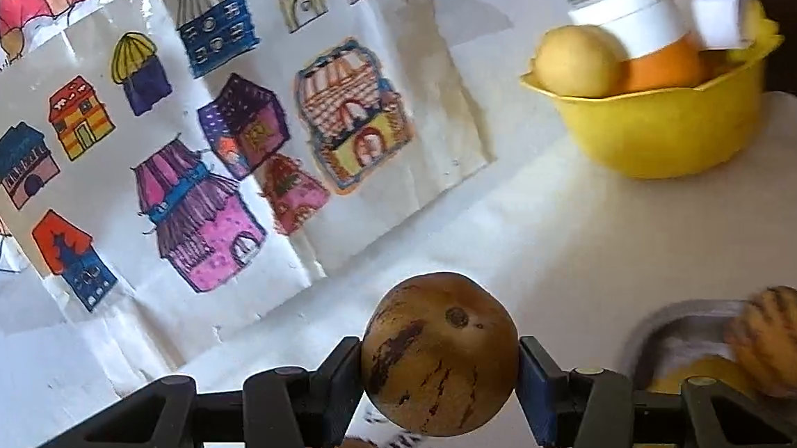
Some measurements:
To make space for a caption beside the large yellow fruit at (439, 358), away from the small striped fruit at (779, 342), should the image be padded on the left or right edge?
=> left
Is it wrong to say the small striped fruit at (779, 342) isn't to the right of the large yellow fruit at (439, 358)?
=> yes
